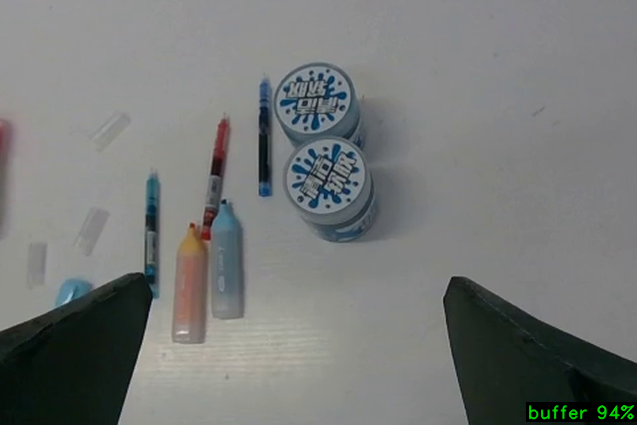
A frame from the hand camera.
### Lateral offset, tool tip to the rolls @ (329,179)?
Just about 1.6 cm right.

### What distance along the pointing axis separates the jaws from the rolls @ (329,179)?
18.4 cm more.

